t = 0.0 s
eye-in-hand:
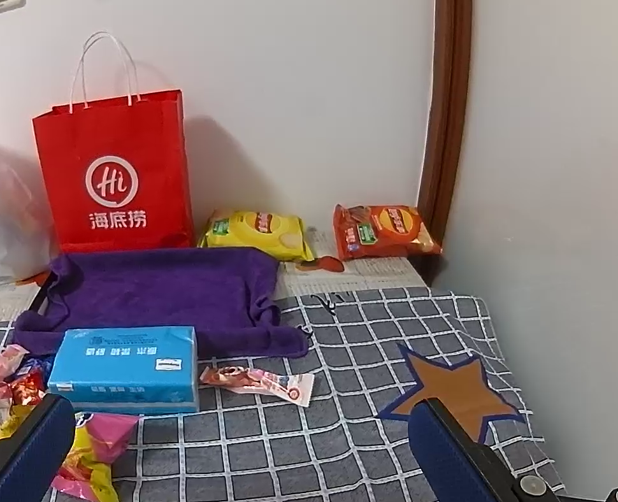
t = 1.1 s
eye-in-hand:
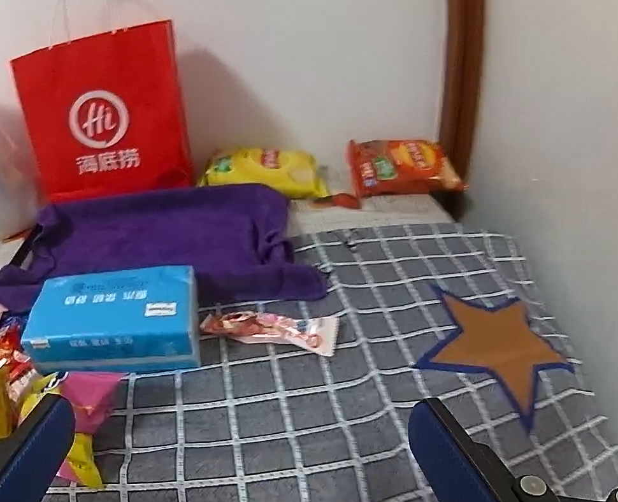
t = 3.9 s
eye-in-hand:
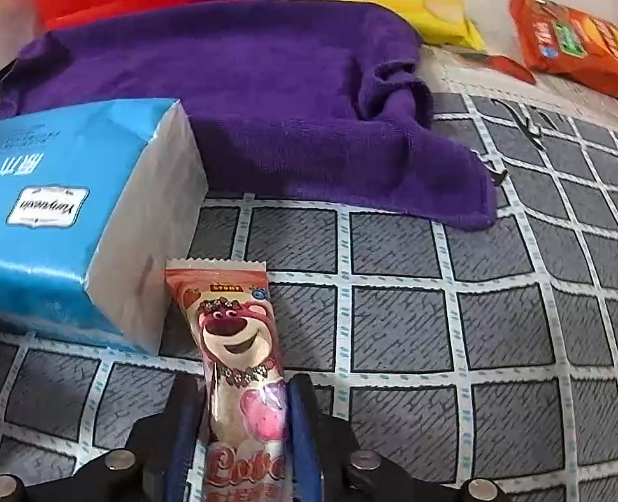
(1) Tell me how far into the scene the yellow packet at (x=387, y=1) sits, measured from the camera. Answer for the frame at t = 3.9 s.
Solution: The camera is 281 millimetres from the yellow packet at (x=387, y=1).
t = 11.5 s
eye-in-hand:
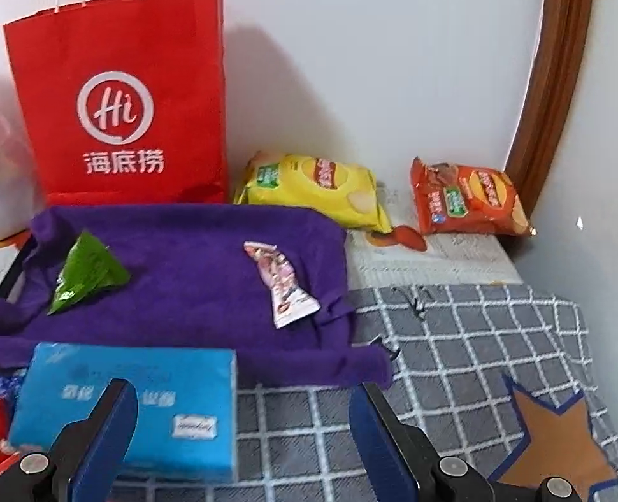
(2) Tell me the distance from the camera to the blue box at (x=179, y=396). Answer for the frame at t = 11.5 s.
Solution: Its depth is about 224 millimetres.
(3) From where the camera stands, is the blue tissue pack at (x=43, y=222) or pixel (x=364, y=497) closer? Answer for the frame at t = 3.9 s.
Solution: Closer: pixel (x=364, y=497)
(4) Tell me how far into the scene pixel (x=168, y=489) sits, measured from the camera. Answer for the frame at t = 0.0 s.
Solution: 282 millimetres from the camera.
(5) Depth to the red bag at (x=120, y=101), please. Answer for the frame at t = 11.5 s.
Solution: About 342 millimetres.
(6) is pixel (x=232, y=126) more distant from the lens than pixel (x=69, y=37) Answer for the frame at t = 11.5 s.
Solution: yep
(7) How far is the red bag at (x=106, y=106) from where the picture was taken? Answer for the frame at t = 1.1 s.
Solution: Estimated at 441 millimetres.
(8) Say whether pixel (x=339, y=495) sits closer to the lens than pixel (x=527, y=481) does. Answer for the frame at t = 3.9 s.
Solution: yep
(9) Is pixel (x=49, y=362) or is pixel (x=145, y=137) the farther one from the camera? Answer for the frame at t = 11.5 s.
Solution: The more distant is pixel (x=145, y=137).
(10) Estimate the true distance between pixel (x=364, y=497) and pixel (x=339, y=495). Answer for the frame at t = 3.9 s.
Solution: 5 millimetres or so.
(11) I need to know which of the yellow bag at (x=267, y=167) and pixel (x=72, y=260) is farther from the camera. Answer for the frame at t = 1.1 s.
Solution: The more distant is the yellow bag at (x=267, y=167).
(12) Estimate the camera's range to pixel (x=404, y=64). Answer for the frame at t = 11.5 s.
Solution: I'd estimate 481 millimetres.
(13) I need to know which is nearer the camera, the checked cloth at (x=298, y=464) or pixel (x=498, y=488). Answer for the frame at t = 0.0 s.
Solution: Pixel (x=498, y=488) is closer to the camera.
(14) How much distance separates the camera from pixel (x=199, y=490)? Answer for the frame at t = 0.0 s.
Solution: Close to 288 millimetres.
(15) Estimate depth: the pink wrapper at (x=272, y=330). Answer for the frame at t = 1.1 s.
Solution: It's 345 millimetres away.
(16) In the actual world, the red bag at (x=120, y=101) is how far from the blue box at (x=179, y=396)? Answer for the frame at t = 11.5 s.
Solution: Roughly 292 millimetres.
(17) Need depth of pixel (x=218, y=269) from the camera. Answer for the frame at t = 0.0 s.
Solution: The camera is 590 millimetres from pixel (x=218, y=269).
